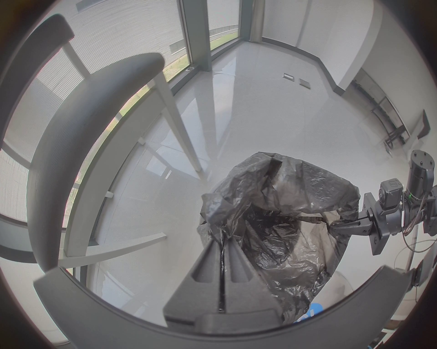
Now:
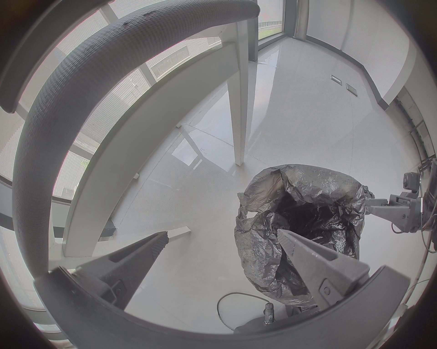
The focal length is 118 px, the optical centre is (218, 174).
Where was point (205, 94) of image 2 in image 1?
[146, 131]
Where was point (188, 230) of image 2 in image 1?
[164, 235]
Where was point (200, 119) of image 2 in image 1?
[164, 134]
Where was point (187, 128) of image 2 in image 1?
[151, 145]
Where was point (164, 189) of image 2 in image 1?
[139, 203]
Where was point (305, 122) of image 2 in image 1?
[258, 124]
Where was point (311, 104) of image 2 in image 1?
[265, 106]
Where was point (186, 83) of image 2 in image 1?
[130, 130]
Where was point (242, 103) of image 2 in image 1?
[182, 126]
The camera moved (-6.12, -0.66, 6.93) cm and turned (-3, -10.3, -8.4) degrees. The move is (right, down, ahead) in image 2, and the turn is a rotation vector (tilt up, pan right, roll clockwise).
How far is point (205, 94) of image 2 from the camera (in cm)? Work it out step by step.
In image 1: (146, 131)
Lens distortion: too large to triangulate
Estimated depth ≈ 11.3 cm
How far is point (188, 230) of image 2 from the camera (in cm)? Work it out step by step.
In image 1: (164, 235)
Lens distortion: too large to triangulate
Estimated depth ≈ 39.8 cm
